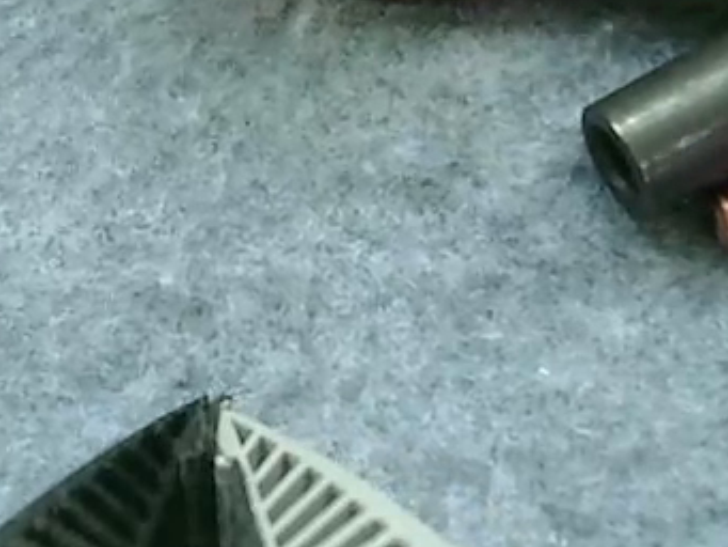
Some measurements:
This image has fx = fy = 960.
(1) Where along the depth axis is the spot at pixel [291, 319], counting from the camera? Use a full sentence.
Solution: The spot at pixel [291, 319] appears at a camera distance of 5.7 inches.
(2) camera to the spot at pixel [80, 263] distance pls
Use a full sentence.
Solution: From the lens, the spot at pixel [80, 263] is about 5.9 inches away.
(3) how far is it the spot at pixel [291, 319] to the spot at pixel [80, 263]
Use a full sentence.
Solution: The segment joining the spot at pixel [291, 319] and the spot at pixel [80, 263] has a length of 1.4 inches.
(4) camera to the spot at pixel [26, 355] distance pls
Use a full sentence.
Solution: The spot at pixel [26, 355] is at a depth of 5.9 inches.
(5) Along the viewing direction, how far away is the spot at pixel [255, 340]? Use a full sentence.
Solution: The spot at pixel [255, 340] lies at roughly 5.7 inches from the camera.
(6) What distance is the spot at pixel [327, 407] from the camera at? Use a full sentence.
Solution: From the lens, the spot at pixel [327, 407] is about 5.6 inches away.
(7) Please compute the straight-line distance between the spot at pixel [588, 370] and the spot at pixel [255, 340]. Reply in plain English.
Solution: Straight-line distance, the spot at pixel [588, 370] to the spot at pixel [255, 340]: 1.9 inches.
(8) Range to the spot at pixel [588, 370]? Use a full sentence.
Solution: The camera sees the spot at pixel [588, 370] at a depth of 5.5 inches.
